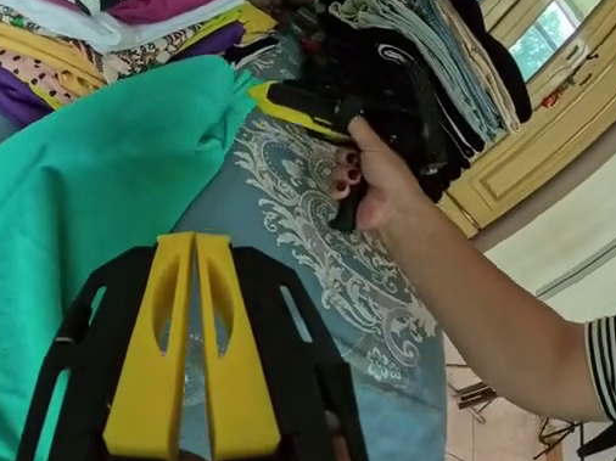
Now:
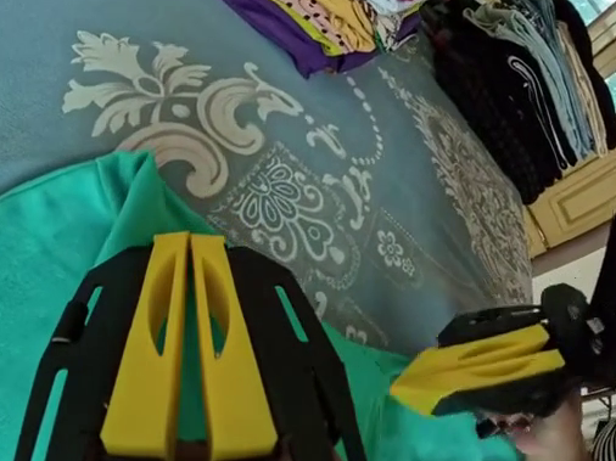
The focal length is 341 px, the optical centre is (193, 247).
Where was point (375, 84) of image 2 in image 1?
hidden
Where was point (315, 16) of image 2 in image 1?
[42, 77]
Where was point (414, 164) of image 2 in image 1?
[219, 220]
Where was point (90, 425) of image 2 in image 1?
on the gripper
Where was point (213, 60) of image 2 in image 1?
out of view
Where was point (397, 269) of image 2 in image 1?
hidden
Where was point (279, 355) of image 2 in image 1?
on the gripper
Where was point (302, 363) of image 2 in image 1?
on the gripper
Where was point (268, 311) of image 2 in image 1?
on the gripper
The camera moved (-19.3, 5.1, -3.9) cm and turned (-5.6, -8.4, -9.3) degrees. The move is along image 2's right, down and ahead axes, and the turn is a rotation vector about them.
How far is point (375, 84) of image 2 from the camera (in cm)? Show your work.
Match in image 1: hidden, so can't triangulate
Depth ≈ 40.8 cm
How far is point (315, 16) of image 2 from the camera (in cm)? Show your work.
Match in image 1: (42, 77)
Lens distortion: too large to triangulate
Depth ≈ 29.2 cm
